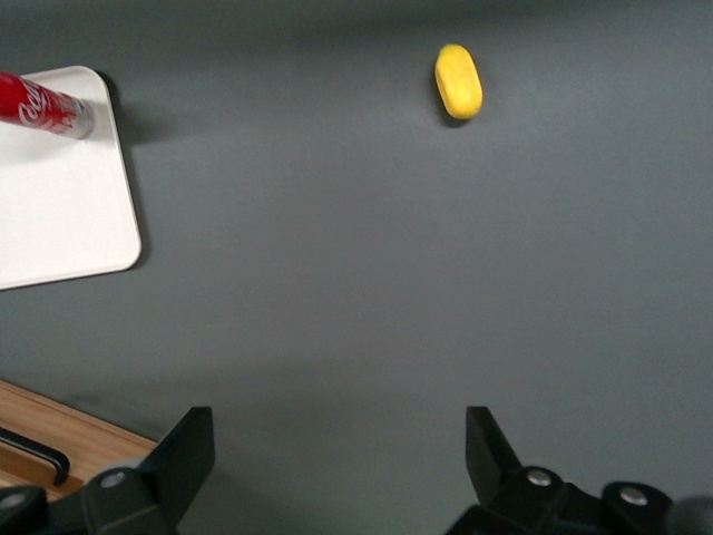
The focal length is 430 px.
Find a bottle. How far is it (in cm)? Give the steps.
Position in the image: (44, 103)
Edges: (39, 129), (49, 90)
Size in the image = sqrt((49 - 39)^2 + (129 - 90)^2) = 40 px
Actual size ≈ 4.6 cm
Distance from the camera = focal length * actual size / size in the image = 430 * 4.6 / 40 = 49.4 cm
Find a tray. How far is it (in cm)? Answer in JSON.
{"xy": [67, 213], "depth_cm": 57.7}
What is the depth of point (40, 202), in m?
0.576
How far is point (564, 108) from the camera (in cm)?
54.7
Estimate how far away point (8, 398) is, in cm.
58.7
